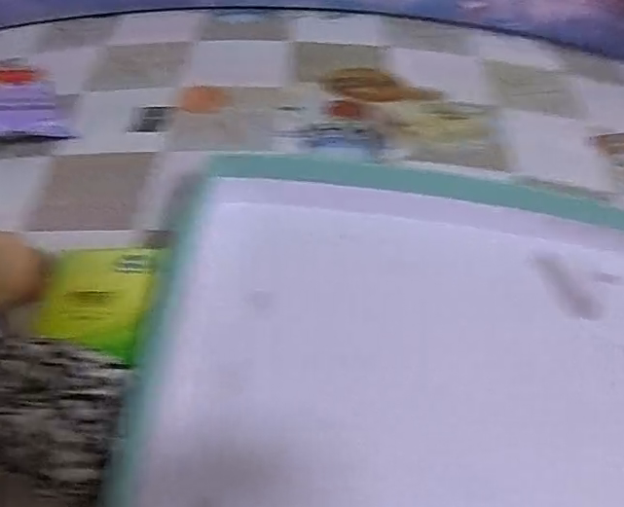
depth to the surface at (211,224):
286 mm
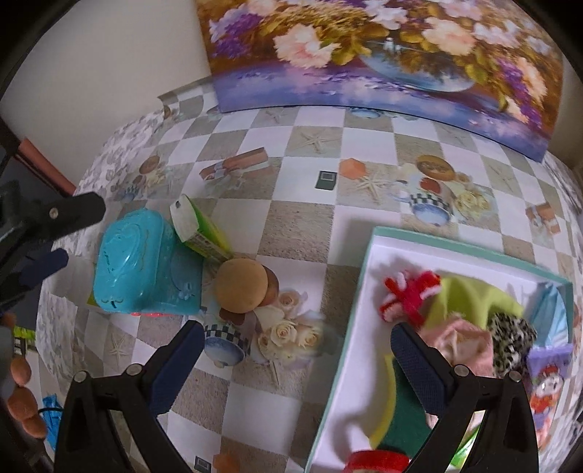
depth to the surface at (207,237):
173 mm
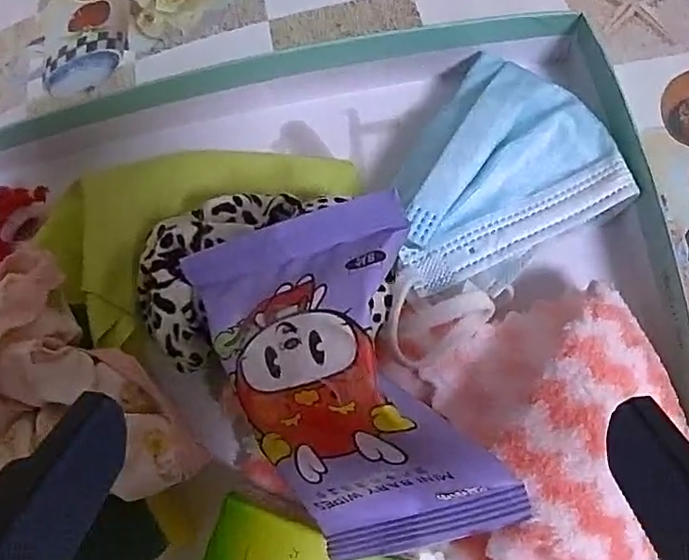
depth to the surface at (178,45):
246 mm
